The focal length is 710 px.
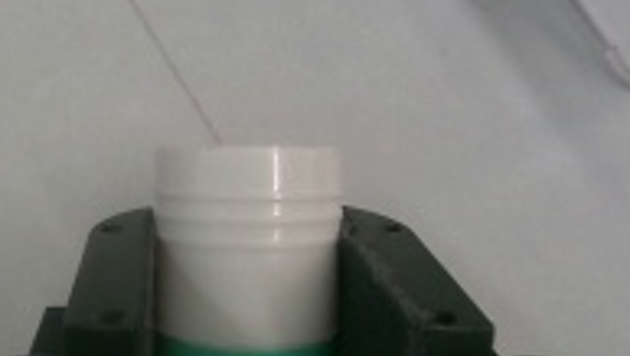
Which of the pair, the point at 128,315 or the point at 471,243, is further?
the point at 471,243

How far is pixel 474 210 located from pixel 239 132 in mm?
51

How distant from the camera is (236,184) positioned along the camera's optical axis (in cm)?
7.9

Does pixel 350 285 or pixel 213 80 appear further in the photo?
pixel 213 80

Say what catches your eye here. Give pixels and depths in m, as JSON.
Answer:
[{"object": "glue stick", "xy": [246, 328], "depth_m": 0.077}]

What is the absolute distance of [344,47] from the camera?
16.0 cm

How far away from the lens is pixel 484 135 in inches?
6.30

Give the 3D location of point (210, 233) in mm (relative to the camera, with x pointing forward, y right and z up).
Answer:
(78, -12, -6)

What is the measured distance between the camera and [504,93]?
0.16m

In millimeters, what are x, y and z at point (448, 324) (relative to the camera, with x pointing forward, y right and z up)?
(73, 13, -15)

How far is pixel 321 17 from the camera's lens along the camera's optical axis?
16.1cm

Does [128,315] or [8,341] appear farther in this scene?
[8,341]

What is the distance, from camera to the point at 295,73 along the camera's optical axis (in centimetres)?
15.5

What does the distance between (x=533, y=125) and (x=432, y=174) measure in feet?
0.08

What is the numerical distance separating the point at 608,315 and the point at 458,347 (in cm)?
9.3

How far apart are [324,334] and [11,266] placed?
7.6 centimetres

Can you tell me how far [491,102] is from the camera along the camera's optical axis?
0.534ft

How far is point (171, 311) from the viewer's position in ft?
0.26
